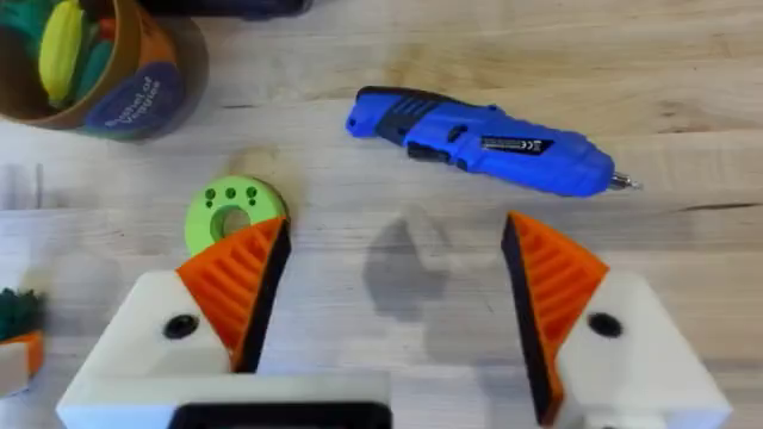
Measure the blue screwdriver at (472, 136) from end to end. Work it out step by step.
Physical size ≈ 22.0 cm
Opposite edges: (355, 107), (628, 175)
Size in the image = √((628 - 355)² + (175 - 107)²) = 281 px
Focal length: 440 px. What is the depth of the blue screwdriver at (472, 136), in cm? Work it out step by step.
Depth = focal length · physical size / size in the image = 440 · 22.0 / 281 = 34.4 cm
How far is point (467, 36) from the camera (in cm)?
37.3
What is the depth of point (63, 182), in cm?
42.7
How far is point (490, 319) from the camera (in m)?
0.349
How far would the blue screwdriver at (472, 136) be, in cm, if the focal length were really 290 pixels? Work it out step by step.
Depth = focal length · physical size / size in the image = 290 · 22.0 / 281 = 22.7 cm
